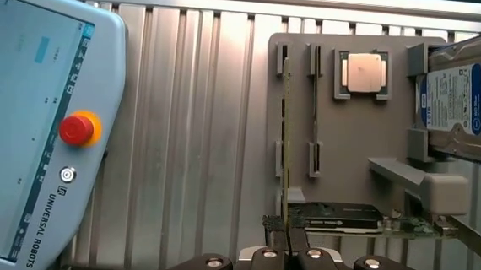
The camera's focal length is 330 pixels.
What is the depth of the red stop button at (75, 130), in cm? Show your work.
True size ≈ 2.9 cm
Edges: (74, 145), (78, 115)
Size in the image = sqrt((78 - 74)^2 + (145 - 115)^2) = 30 px
Distance from the camera = focal length * true size / size in the image = 330 * 2.9 / 30 = 31.9 cm
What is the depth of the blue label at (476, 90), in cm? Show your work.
True size ≈ 5.8 cm
Edges: (476, 64), (476, 134)
Size in the image = 134 - 64 = 70 px
Distance from the camera = focal length * true size / size in the image = 330 * 5.8 / 70 = 27.3 cm
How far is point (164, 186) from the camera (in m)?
0.378
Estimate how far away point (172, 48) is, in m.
0.384
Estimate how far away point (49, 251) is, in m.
0.339
